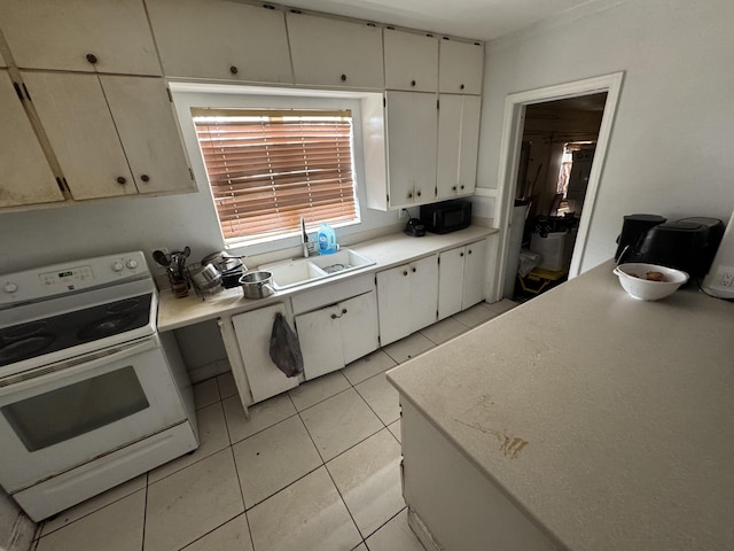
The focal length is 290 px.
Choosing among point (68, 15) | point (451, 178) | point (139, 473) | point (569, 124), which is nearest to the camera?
point (68, 15)

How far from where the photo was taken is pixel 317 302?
198cm

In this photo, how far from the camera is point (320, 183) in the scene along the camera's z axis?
7.78ft

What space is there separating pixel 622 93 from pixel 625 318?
154 cm

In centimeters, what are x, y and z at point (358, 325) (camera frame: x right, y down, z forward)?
(-7, 39, 223)

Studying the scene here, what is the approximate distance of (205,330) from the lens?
2.22 m

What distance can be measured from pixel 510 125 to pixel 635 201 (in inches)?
43.7

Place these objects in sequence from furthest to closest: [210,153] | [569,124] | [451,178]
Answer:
[569,124] > [451,178] > [210,153]

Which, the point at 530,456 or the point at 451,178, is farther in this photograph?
the point at 451,178

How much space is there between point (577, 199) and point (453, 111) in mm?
3710

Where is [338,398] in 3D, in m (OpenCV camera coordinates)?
(-0.20, 0.88, 2.07)

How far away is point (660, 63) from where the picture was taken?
1632mm

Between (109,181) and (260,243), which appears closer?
(109,181)

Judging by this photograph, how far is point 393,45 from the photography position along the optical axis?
1992mm

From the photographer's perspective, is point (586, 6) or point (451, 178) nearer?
point (586, 6)

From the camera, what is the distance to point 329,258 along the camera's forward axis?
94.6 inches

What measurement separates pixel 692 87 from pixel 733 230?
944mm

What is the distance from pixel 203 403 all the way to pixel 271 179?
1710 mm

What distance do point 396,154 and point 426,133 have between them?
329 millimetres

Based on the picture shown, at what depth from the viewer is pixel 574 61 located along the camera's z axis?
1.97 m

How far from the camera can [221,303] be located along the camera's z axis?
5.59ft

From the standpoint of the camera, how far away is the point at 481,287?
120 inches

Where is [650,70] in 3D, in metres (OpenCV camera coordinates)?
(1.64, -1.19, 1.67)
